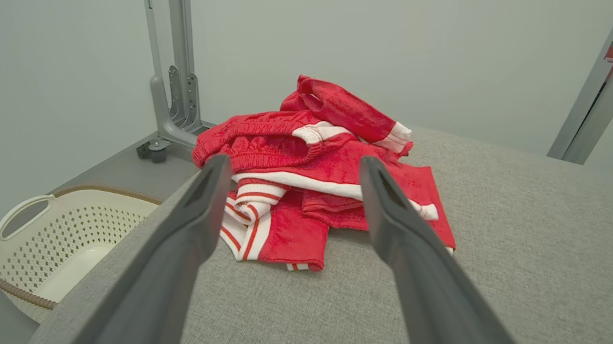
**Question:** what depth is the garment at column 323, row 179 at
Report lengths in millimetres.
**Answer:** Roughly 265 mm.

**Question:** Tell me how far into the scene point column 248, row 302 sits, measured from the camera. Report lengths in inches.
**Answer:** Roughly 9.1 in.

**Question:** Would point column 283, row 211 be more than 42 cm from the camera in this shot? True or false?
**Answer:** False.

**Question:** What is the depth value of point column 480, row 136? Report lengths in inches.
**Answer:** Roughly 29.7 in.

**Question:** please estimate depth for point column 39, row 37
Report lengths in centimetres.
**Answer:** Roughly 55.3 cm.

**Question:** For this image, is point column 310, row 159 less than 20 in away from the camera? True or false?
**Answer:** True.

